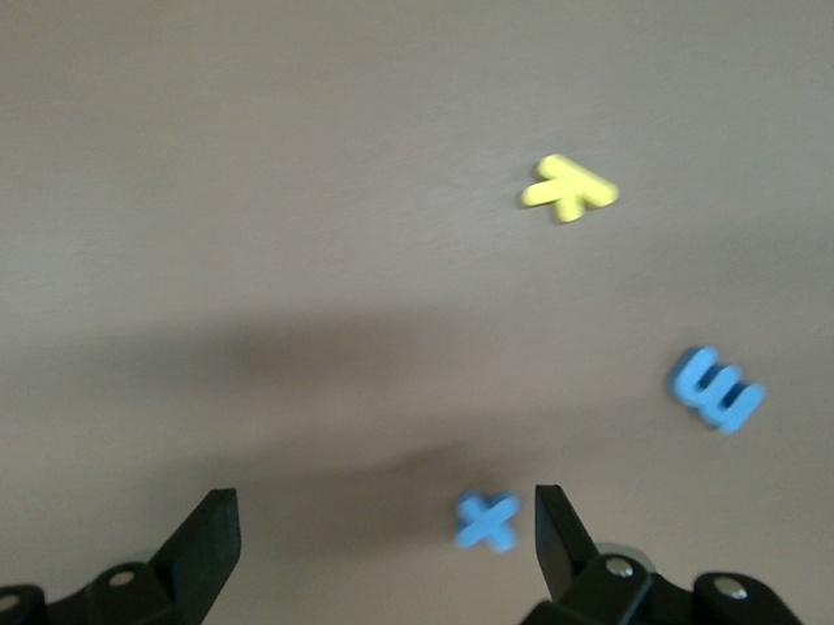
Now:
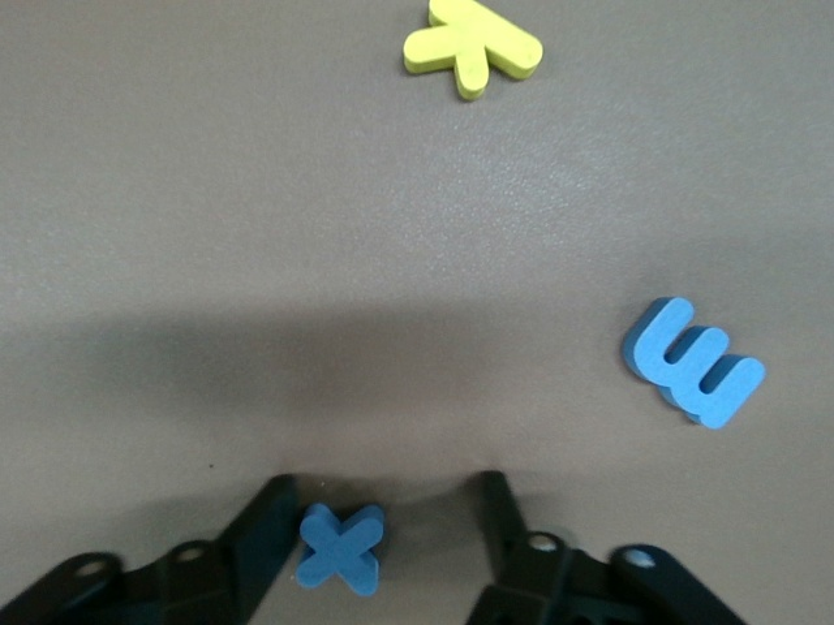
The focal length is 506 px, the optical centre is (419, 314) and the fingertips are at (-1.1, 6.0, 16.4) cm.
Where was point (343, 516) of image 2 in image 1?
[489, 497]
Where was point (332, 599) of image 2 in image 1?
[477, 556]
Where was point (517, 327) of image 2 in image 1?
[593, 366]
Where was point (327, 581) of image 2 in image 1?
[476, 544]
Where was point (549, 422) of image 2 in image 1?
[616, 431]
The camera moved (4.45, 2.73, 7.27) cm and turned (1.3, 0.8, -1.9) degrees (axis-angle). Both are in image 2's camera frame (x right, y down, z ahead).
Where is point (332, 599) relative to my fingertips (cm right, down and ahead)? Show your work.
Same point in image 1: (477, 556)
Lens distortion: small
Corrected for the turn = (477, 556) rotated by (-1.3, -0.8, 1.9) degrees = (462, 572)
Disparity in x = 462 - 332 = 130 px
Pixels from centre = 462 - 419 = 43 px
Depth = (focal length · move right - pixels from centre · move ahead) / disparity = (506 · 4.45 - 43 · 7.27) / 130 = (2251.7 - 312.61) / 130 = 1939.09 / 130 = 14.9 cm
Right of the camera = (x - centre x) · depth / focal length = (332 - 419) · 14.9 / 506 = -2.6 cm
Down from the camera = (y - centre y) · depth / focal length = (599 - 314) · 14.9 / 506 = 8.4 cm
Offset = (right, down, depth) - fingertips = (-2.6, 8.4, 14.9) - (-1.1, 6.0, 16.4) = (-1.5, 2.4, -1.5) cm
Between the fingers? no
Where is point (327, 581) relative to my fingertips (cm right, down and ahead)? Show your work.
Same point in image 1: (476, 544)
Lens distortion: small
Corrected for the turn = (476, 544) rotated by (-1.3, -0.8, 1.9) degrees = (462, 559)
Disparity in x = 462 - 327 = 135 px
Pixels from centre = 462 - 419 = 43 px
Depth = (focal length · move right - pixels from centre · move ahead) / disparity = (506 · 4.45 - 43 · 7.27) / 135 = (2251.7 - 312.61) / 135 = 1939.09 / 135 = 14.4 cm
Right of the camera = (x - centre x) · depth / focal length = (327 - 419) · 14.4 / 506 = -2.6 cm
Down from the camera = (y - centre y) · depth / focal length = (581 - 314) · 14.4 / 506 = 7.6 cm
Offset = (right, down, depth) - fingertips = (-2.6, 7.6, 14.4) - (-1.1, 6.0, 16.4) = (-1.5, 1.6, -2.0) cm
Between the fingers? maybe
